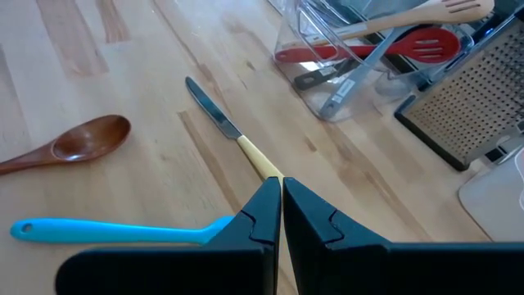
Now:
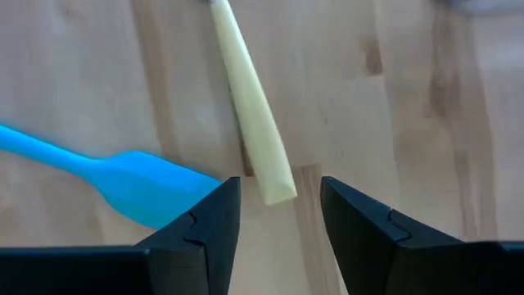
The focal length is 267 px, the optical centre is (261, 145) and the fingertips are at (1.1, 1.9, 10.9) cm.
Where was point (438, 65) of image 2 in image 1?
[336, 143]
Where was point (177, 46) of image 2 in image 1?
[227, 162]
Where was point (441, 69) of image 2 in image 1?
[337, 144]
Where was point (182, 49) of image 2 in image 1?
[230, 162]
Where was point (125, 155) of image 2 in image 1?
[217, 221]
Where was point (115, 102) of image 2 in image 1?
[202, 197]
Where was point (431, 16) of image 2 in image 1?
[322, 126]
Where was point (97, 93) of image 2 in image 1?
[191, 194]
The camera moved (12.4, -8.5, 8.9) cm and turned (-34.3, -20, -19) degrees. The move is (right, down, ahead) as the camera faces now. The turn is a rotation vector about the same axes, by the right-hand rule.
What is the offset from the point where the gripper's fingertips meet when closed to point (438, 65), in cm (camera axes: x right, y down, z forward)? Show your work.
Match in image 1: (336, 143)
Lens distortion: small
With the camera's turn undone = (336, 143) rotated by (34.3, 20, 19) degrees = (512, 1)
Parallax in x = 512 - 438 = 74 px
Pixels from centre = 512 - 261 = 251 px
Depth = (focal length * move right - pixels from centre * move ahead) / parallax = (267 * 12.4 - 251 * 8.9) / 74 = (3310.8 - 2233.9) / 74 = 1076.9 / 74 = 14.6 cm
Right of the camera = (x - centre x) * depth / focal length = (438 - 261) * 14.6 / 267 = 9.7 cm
Down from the camera = (y - centre y) * depth / focal length = (65 - 145) * 14.6 / 267 = -4.4 cm
Offset = (right, down, depth) - fingertips = (9.7, -4.4, 14.6) - (1.1, 1.9, 10.9) = (8.6, -6.3, 3.7) cm
Between the fingers? no
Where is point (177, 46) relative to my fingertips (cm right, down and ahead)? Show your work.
Match in image 1: (227, 162)
Lens distortion: small
With the camera's turn undone = (227, 162) rotated by (34.3, 20, 19) degrees = (352, -10)
Parallax in x = 352 - 177 = 175 px
Pixels from centre = 352 - 261 = 91 px
Depth = (focal length * move right - pixels from centre * move ahead) / parallax = (267 * 12.4 - 91 * 8.9) / 175 = (3310.8 - 809.9) / 175 = 2500.9 / 175 = 14.3 cm
Right of the camera = (x - centre x) * depth / focal length = (177 - 261) * 14.3 / 267 = -4.5 cm
Down from the camera = (y - centre y) * depth / focal length = (46 - 145) * 14.3 / 267 = -5.3 cm
Offset = (right, down, depth) - fingertips = (-4.5, -5.3, 14.3) - (1.1, 1.9, 10.9) = (-5.6, -7.2, 3.4) cm
Between the fingers? no
